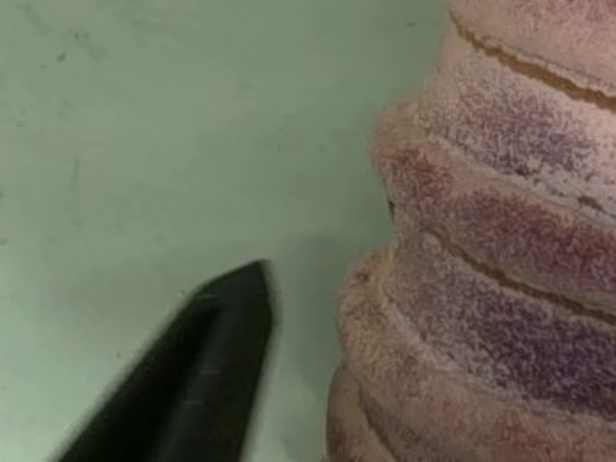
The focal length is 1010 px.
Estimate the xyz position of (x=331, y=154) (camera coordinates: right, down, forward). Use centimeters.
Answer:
(0.4, -1.0, 13.2)

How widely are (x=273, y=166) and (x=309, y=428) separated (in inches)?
1.56

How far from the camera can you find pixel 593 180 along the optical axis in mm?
81

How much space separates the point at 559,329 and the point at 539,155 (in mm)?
16

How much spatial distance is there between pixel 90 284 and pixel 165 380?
51 mm

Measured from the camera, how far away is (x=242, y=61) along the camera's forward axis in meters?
0.132

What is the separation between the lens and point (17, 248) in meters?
0.153

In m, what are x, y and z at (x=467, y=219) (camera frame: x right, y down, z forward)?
(0.014, -0.001, 0.088)

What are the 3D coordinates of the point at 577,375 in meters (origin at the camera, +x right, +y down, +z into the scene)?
(0.024, 0.013, 0.087)

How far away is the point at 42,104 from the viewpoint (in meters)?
0.143

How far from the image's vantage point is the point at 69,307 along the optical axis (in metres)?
0.153

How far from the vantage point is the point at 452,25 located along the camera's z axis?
3.51 inches

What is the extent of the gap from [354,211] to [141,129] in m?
0.029

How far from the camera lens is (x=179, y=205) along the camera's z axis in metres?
0.142

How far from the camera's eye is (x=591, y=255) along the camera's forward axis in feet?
0.266

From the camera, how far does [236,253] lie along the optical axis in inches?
5.58
